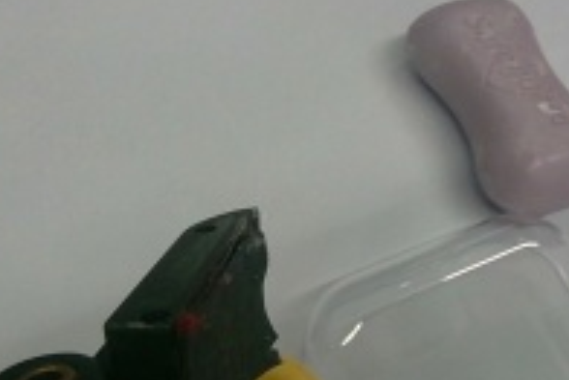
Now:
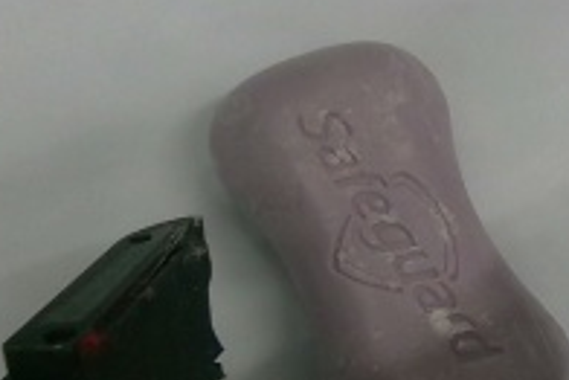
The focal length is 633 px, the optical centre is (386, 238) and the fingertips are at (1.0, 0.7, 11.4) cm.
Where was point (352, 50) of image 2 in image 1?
out of view
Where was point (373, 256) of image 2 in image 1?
[506, 79]
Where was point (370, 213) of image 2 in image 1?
[503, 61]
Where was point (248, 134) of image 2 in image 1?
[435, 28]
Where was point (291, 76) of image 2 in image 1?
[457, 4]
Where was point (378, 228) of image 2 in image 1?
[508, 68]
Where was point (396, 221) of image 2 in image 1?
[517, 65]
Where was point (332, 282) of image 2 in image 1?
[484, 93]
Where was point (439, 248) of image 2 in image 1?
[539, 77]
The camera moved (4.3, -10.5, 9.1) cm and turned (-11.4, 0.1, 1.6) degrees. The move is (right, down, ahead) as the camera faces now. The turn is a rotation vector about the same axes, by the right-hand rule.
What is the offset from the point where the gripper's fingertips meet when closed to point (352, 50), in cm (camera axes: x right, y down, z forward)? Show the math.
Same point in image 1: out of view, so can't triangulate
Depth ≈ 13.6 cm
Right of the camera = (x - centre x) * depth / focal length = (352 - 386) * 13.6 / 633 = -0.7 cm
Down from the camera = (y - centre y) * depth / focal length = (50 - 238) * 13.6 / 633 = -4.0 cm
From the fingertips = (right, down, depth) - fingertips = (-0.7, -4.0, 13.6) - (1.0, 0.7, 11.4) = (-1.7, -4.7, 2.2) cm
Is that point where the fingertips would close? no
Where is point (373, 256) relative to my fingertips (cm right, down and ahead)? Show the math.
Same point in image 1: (506, 79)
Lens distortion: small
Corrected for the turn = (506, 79) rotated by (11.4, -0.1, -1.6) degrees = (507, -67)
Disparity in y = -67 - 256 = -323 px
Pixels from centre = -67 - 238 = -305 px
Depth = (focal length * move down - pixels from centre * move ahead) / disparity = (633 * (-10.5) - (-305) * 9.1) / (-323) = (-6646.5 - (-2775.5)) / (-323) = -3871 / (-323) = 12.0 cm
Right of the camera = (x - centre x) * depth / focal length = (373 - 386) * 12.0 / 633 = -0.2 cm
Down from the camera = (y - centre y) * depth / focal length = (256 - 238) * 12.0 / 633 = 0.3 cm
From the fingertips = (right, down, depth) - fingertips = (-0.2, 0.3, 12.0) - (1.0, 0.7, 11.4) = (-1.2, -0.4, 0.6) cm
Is that point where the fingertips would close? maybe
